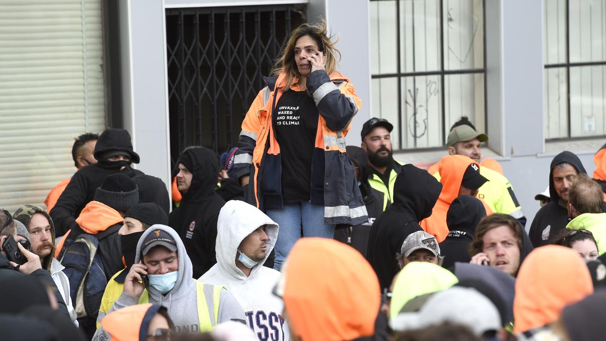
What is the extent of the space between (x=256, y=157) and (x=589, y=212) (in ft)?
8.29

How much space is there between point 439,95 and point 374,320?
45.5 feet

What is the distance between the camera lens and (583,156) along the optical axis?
19.6 meters

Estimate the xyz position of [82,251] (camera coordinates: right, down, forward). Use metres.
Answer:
(-1.45, 0.53, 10.95)

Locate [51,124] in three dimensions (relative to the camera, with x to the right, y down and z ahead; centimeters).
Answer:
(-269, -49, 1787)

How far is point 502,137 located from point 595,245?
869 centimetres

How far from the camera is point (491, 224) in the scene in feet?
30.0

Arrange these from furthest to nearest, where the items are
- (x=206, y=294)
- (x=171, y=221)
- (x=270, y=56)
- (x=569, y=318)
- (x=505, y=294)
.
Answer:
1. (x=270, y=56)
2. (x=171, y=221)
3. (x=206, y=294)
4. (x=505, y=294)
5. (x=569, y=318)

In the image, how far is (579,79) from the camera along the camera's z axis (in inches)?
819

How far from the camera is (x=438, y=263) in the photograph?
1080 cm

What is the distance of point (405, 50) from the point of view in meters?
19.9

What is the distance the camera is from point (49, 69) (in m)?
17.8

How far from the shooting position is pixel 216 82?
18484 mm

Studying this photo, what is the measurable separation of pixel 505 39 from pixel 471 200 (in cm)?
792

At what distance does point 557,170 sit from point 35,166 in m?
6.35

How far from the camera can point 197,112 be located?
1867cm

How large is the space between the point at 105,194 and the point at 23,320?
6869 mm

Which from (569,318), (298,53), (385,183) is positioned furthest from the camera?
(385,183)

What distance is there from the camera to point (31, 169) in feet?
58.1

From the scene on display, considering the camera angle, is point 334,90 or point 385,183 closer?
point 334,90

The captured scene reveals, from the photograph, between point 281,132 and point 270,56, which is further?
point 270,56

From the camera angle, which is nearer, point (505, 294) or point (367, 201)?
point (505, 294)

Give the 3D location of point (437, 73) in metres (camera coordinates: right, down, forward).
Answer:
(1.61, -1.16, 20.02)
